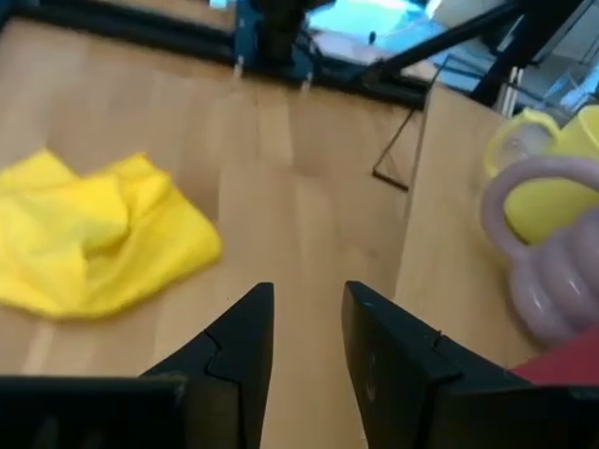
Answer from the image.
> What distance separates pixel (34, 154) from the camera? (Unit: centimeters)
40.4 cm
> Figure out whether pixel (365, 354) or the purple mug at pixel (580, 251) is nearer the camera.
pixel (365, 354)
> What's the range from the camera to pixel (489, 28)? (Unit: centimeters)
59.8 cm
> What is the distance between the camera and pixel (1, 262)? (Unit: centimeters)
31.4 cm
> Which is closer: pixel (43, 159), pixel (53, 286)?
pixel (53, 286)
> What distance separates the purple mug at pixel (580, 251) from pixel (489, 28)? (Unit: centimeters)
47.7 cm
> How far apart, point to point, are pixel (365, 354) and pixel (1, 262)? (Unit: centimeters)
34.5 cm
